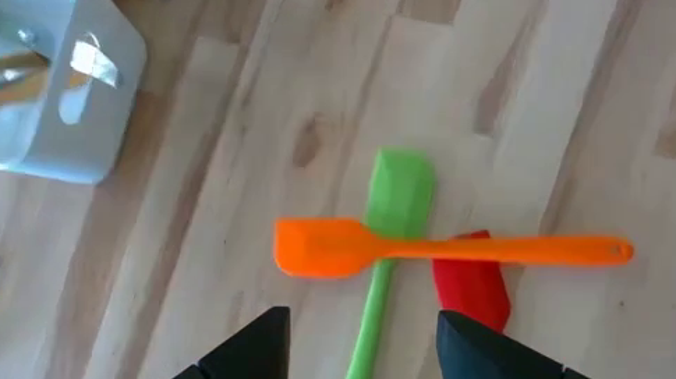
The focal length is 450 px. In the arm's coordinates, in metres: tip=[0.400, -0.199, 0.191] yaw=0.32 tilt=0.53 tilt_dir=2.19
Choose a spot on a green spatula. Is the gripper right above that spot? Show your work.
Green spatula: at (375, 301)
Going straight down, the gripper lands at: (382, 328)
Error right in the image ≈ -0.004 m
Error up in the image ≈ 0.016 m
Image right, in the arm's axes = (cos(yaw), sin(yaw)) = (cos(0.32), sin(0.32)) = (0.949, 0.315)
Image up, in the arm's axes = (-sin(yaw), cos(yaw)) = (-0.315, 0.949)
Move = error right · image right + error up · image up = -0.004 · (0.949, 0.315) + 0.016 · (-0.315, 0.949) = (-0.009, 0.014) m
Goal = tip + move = (0.400, -0.199) + (-0.009, 0.014) = (0.391, -0.185) m
Length of the move = √((-0.009)² + 0.014²) = 0.017 m
Lined up (within 0.02 m)? 0.017 < 0.02, so yes
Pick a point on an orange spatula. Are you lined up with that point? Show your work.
Orange spatula: at (442, 250)
Going straight down, the gripper lands at: (382, 328)
Error right in the image ≈ 0.036 m
Error up in the image ≈ 0.046 m
Image right, in the arm's axes = (cos(yaw), sin(yaw)) = (cos(0.32), sin(0.32)) = (0.949, 0.315)
Image up, in the arm's axes = (-sin(yaw), cos(yaw)) = (-0.315, 0.949)
Move = error right · image right + error up · image up = 0.036 · (0.949, 0.315) + 0.046 · (-0.315, 0.949) = (0.020, 0.055) m
Goal = tip + move = (0.400, -0.199) + (0.020, 0.055) = (0.420, -0.144) m
Length of the move = √(0.020² + 0.055²) = 0.059 m
Lined up (within 0.02 m)? 0.059 ≥ 0.02, so no
